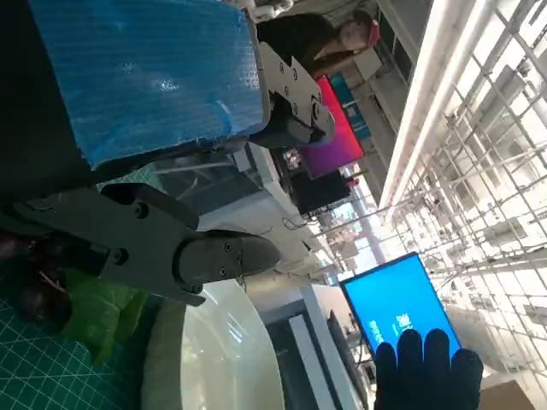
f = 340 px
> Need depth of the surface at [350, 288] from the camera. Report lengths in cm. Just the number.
141.8
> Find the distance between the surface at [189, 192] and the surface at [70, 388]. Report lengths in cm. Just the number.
189.6
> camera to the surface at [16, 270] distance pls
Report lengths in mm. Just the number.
213
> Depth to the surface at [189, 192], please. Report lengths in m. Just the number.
2.066
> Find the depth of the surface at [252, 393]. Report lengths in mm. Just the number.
441
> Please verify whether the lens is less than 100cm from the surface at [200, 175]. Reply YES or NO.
NO.
